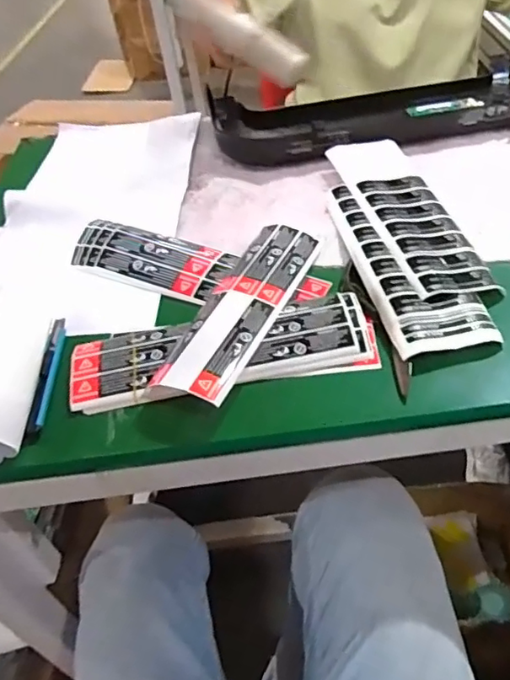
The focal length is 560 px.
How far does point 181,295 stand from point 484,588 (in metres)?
0.858

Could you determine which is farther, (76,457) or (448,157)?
(448,157)

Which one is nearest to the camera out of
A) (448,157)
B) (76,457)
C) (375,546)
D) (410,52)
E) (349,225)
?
(76,457)

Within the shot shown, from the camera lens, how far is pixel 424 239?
0.557 metres

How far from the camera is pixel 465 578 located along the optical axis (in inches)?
42.99

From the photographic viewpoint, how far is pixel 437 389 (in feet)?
1.507

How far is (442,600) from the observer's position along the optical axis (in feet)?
1.634

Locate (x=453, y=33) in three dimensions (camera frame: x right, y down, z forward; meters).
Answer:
(0.347, -0.534, 0.944)

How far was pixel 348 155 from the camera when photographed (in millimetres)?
688

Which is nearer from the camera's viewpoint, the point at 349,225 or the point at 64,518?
the point at 349,225

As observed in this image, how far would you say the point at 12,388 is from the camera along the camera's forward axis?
1.633 feet

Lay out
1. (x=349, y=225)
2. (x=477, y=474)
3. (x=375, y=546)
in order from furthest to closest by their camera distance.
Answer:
(x=477, y=474), (x=349, y=225), (x=375, y=546)

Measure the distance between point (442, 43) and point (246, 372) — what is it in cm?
80.3

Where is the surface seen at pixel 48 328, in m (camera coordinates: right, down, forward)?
(-0.196, -0.012, 0.564)

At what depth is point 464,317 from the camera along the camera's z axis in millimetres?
488

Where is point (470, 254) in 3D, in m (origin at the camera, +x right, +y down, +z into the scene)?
(0.215, -0.085, 0.541)

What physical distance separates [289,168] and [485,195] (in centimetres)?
25.0

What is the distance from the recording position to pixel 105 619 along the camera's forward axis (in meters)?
0.576

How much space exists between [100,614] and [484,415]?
421 millimetres

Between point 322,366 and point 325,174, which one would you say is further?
point 325,174

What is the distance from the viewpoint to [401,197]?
61.1 centimetres

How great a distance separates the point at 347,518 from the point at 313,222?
1.043 feet

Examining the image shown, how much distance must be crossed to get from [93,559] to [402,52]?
0.918m
